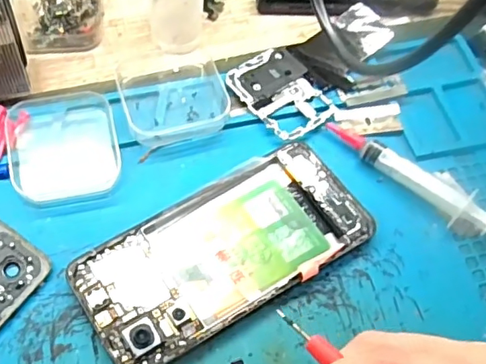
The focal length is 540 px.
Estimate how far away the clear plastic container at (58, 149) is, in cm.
32.4
